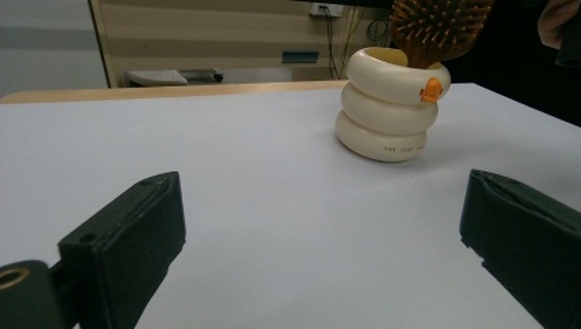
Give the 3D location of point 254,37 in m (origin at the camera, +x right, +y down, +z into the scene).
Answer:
(-0.175, -0.606, 1.417)

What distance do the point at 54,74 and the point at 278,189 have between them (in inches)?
51.23

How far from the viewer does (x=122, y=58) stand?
1241 mm

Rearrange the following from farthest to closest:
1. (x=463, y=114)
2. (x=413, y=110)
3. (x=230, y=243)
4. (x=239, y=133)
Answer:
1. (x=463, y=114)
2. (x=239, y=133)
3. (x=413, y=110)
4. (x=230, y=243)

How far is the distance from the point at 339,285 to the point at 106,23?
1.37m

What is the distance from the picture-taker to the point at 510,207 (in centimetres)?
7.1

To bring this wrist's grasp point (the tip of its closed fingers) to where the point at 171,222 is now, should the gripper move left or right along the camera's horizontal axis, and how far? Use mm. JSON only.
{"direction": "left", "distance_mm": 42}

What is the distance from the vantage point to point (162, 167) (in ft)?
0.87

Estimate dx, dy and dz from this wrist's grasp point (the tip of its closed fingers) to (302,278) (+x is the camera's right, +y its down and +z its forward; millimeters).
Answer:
(-2, 65, 75)

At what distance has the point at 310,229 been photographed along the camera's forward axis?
22.5cm

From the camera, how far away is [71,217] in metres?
0.21

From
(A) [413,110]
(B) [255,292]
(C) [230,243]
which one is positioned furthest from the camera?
(A) [413,110]

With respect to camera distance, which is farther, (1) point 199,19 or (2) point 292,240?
(1) point 199,19

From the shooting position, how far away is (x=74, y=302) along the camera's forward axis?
5.6 centimetres

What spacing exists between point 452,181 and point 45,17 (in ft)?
4.49

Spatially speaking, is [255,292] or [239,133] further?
[239,133]

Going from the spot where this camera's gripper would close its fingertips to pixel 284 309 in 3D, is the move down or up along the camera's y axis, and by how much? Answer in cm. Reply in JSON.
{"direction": "down", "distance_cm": 7.6}

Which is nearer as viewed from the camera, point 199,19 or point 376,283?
point 376,283

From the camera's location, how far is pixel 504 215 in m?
0.07

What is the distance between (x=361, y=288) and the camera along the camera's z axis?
0.19m

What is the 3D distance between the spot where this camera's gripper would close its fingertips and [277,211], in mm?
129

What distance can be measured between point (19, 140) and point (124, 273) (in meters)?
0.31

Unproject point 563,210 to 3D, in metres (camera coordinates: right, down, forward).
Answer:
(0.060, 0.010, 0.064)

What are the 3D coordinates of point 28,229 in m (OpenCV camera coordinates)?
(-0.174, 0.043, 0.195)

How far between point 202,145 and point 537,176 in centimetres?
37.2

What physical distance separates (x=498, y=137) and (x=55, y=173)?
51.0cm

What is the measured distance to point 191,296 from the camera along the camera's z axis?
170 millimetres
